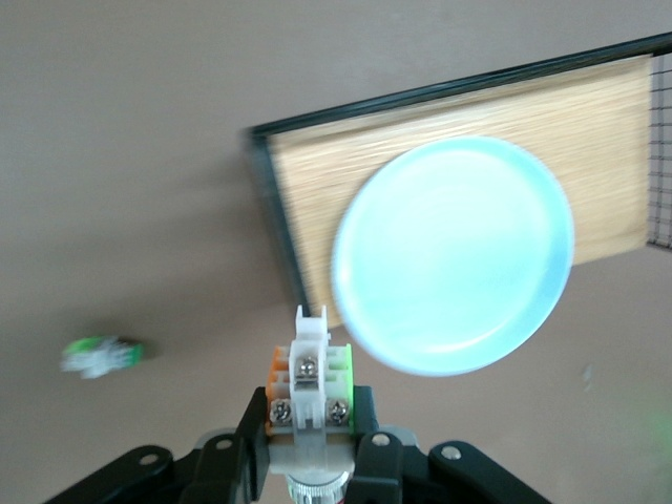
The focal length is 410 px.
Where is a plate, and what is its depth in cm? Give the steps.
Pixel: (454, 246)
Edges: (333, 256), (571, 256)
Span in the image = 571 - 333 = 238 px
Actual span ≈ 18.4 cm
Depth = focal length * actual span / span in the image = 410 * 18.4 / 238 = 31.7 cm
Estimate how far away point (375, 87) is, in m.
0.43
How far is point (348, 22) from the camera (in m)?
0.41
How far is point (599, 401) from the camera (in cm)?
59.2
